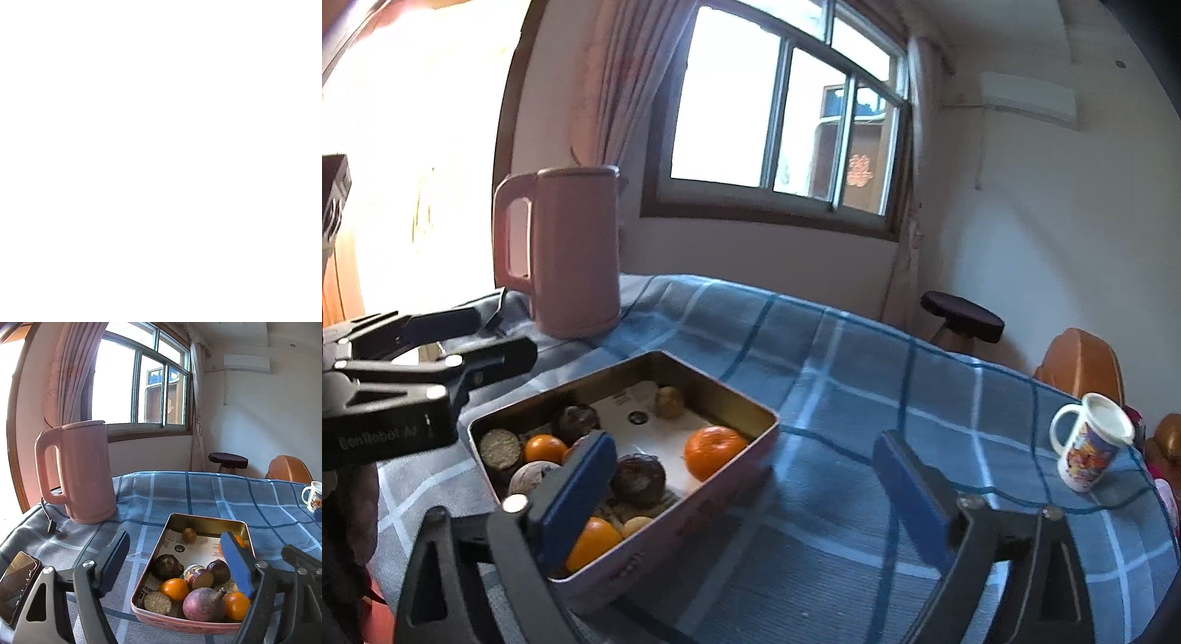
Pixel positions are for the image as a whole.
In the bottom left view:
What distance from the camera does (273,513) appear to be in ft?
1.143

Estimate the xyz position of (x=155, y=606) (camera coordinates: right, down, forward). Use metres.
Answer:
(-0.010, 0.132, 0.124)

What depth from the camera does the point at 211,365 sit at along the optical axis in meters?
2.014

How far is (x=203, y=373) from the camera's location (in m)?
2.116

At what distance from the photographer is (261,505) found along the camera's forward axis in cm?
38.5

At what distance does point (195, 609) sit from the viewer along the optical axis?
11.3cm

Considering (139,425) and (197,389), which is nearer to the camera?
(139,425)

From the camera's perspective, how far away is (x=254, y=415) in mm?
1963

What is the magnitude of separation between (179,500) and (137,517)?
0.127 metres

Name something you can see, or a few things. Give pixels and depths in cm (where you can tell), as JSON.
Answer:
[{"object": "pink kettle", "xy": [84, 473], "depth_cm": 29.3}, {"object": "phone", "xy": [15, 587]}, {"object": "small brownish fruit", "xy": [189, 535], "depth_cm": 26.1}, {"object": "blue checked tablecloth", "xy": [197, 490], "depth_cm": 42.8}, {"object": "purplish round root", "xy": [204, 604], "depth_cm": 11.4}, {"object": "rectangular tin", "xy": [145, 574], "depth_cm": 16.6}]

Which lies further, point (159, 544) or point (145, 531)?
point (145, 531)

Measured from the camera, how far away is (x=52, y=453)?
2.346 ft

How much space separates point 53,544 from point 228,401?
2.781 meters

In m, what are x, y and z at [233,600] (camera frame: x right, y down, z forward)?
(0.082, 0.138, 0.124)

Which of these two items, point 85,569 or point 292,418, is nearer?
point 85,569

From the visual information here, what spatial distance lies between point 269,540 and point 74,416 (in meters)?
1.086

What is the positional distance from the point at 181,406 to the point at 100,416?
1.500 meters

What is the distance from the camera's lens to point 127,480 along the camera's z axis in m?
0.464
